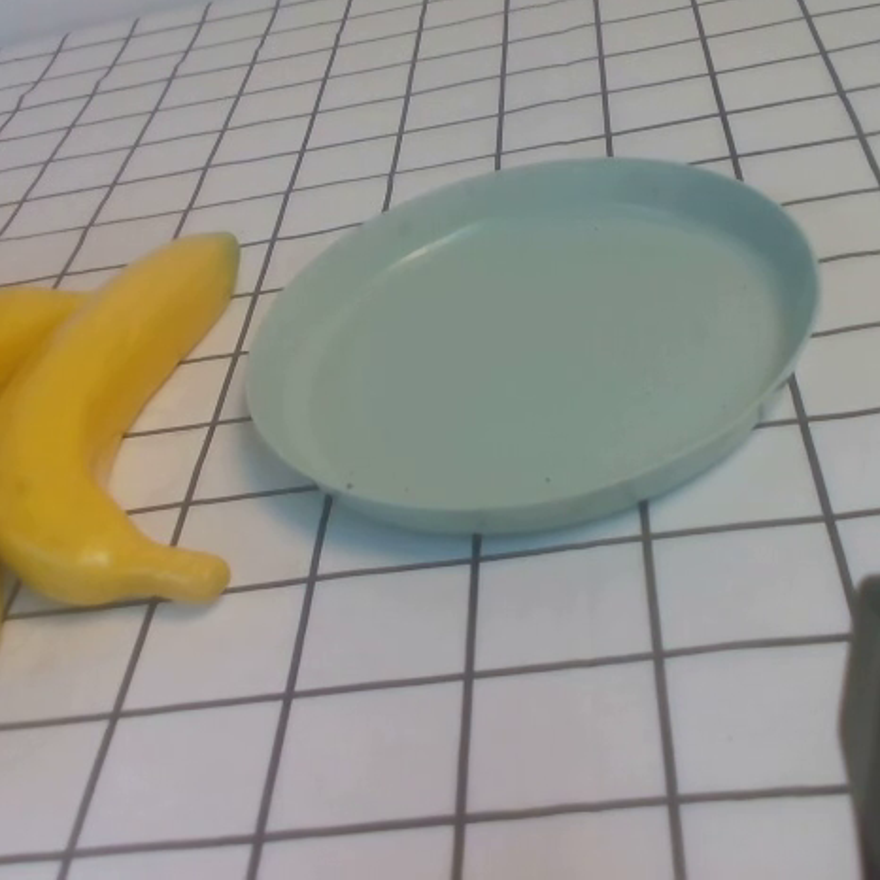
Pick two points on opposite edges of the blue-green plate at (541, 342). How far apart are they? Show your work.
Real size ≈ 19.5 cm
Edges: (253, 418), (817, 277)
Apparent size = √((817 - 253)² + (418 - 277)²) = 581 px
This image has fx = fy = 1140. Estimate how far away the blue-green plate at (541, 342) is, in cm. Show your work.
Distance from the camera = focal length × real size / apparent size = 1140 × 19.5 / 581 = 38.3 cm
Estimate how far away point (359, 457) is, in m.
0.381
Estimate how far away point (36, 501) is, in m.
0.346
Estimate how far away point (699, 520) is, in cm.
33.2
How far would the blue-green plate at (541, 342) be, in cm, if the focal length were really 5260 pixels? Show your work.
Distance from the camera = focal length × real size / apparent size = 5260 × 19.5 / 581 = 176.5 cm
